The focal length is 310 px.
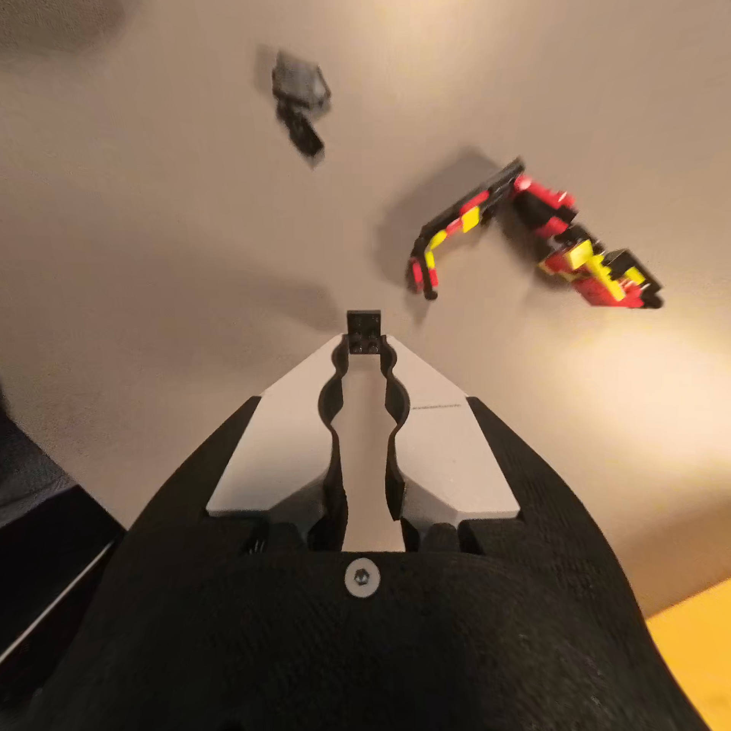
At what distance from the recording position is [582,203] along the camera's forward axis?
0.150 meters

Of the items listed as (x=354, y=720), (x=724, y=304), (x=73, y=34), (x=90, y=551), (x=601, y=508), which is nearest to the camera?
(x=354, y=720)

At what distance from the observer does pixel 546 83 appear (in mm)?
135

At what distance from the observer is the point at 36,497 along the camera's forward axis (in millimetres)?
296

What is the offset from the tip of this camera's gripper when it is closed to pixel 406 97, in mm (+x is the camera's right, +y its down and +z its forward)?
(18, -106, -17)

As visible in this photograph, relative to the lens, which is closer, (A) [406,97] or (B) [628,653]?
(B) [628,653]

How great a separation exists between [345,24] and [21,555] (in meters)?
0.578

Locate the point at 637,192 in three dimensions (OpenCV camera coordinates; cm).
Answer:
(13.1, -8.4, 14.8)

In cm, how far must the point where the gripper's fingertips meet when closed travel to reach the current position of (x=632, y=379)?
16.0

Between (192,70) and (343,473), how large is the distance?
22.1 centimetres

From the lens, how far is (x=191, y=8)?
127mm

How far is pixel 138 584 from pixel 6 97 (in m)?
0.216

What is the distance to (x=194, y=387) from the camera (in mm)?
183

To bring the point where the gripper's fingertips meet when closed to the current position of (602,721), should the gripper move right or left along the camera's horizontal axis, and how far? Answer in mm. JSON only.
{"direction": "right", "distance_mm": 29}

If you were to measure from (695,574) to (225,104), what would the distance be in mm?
422

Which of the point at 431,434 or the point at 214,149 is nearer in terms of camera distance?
the point at 431,434

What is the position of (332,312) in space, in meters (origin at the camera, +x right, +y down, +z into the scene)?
(-0.018, -0.029, 0.169)

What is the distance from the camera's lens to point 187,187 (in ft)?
0.488

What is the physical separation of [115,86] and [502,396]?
244 millimetres

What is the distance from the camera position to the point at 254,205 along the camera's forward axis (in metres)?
0.151

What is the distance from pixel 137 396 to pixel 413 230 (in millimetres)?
186

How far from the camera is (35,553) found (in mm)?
363

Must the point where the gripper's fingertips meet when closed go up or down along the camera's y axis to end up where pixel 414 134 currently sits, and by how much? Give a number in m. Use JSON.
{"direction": "up", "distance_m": 0.093}

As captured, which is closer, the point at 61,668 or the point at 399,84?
the point at 61,668

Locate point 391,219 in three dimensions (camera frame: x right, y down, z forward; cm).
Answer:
(1.3, -7.3, 15.3)

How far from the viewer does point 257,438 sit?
81 mm

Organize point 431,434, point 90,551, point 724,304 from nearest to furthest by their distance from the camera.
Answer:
point 431,434 → point 724,304 → point 90,551
